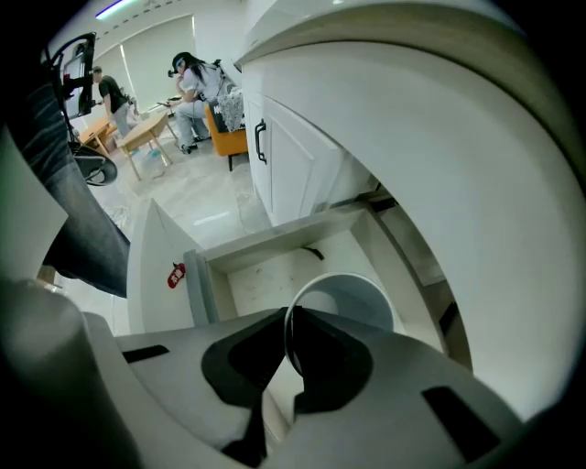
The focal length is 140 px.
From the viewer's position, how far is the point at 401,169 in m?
0.069

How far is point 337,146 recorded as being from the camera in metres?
0.118

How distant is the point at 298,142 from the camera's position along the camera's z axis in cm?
17.7

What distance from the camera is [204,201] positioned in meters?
0.859

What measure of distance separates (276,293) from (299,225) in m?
0.094

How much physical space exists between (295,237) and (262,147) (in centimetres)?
35.2

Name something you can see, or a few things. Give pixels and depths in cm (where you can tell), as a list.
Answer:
- table [139,134]
- drawer [241,271]: 18.1 cm
- pale round cup [359,298]
- white cabinet door [291,157]: 21.7 cm

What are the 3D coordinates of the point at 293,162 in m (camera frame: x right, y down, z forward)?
(0.000, -0.132, 0.219)

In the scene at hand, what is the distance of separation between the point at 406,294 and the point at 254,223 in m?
0.789

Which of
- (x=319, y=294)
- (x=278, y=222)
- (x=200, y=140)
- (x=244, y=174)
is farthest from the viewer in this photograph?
(x=200, y=140)

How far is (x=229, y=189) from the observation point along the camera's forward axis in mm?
922

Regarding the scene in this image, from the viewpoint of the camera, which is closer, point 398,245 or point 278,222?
point 398,245

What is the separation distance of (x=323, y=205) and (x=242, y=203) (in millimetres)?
798

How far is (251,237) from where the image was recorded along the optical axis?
14.4 centimetres

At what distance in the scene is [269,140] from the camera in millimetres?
297

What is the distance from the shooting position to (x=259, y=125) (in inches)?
11.92

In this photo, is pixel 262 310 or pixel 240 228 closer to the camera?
pixel 262 310

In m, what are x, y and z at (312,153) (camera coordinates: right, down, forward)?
(0.024, -0.108, 0.156)
